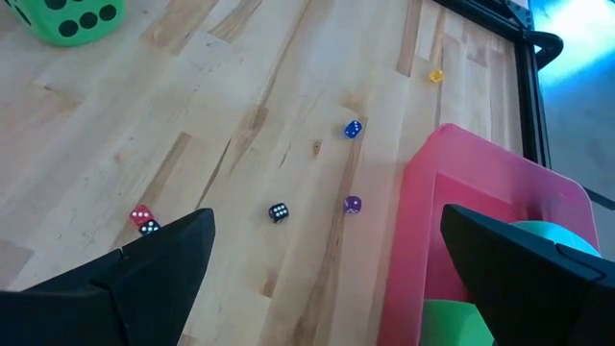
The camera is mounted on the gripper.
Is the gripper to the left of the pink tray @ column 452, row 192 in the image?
yes

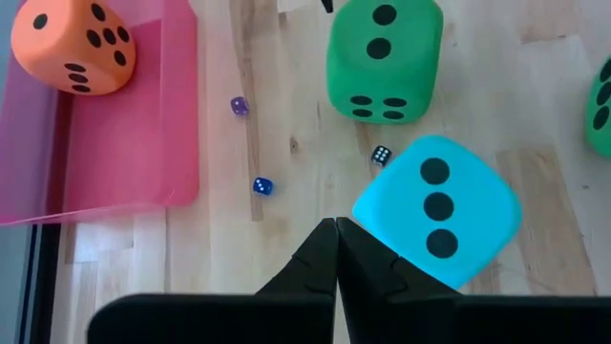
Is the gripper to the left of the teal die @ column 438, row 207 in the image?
yes

